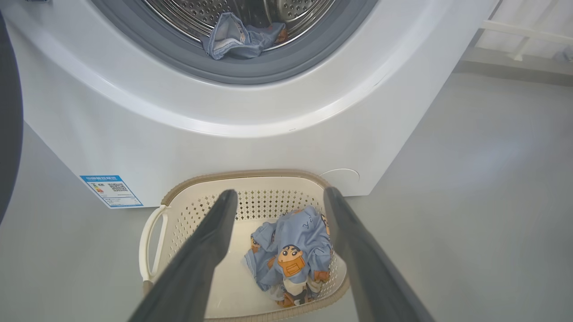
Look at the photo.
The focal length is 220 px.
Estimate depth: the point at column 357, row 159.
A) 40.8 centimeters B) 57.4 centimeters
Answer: A
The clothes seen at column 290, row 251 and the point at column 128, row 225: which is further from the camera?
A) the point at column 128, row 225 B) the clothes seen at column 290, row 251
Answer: A
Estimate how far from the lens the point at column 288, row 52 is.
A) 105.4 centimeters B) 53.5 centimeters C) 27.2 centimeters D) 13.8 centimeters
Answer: C
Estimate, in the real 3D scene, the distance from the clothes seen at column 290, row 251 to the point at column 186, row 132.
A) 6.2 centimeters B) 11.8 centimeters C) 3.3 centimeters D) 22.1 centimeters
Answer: D
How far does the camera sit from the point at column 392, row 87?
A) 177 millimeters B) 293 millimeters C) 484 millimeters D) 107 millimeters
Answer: B
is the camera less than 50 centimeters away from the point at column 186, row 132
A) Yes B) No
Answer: A
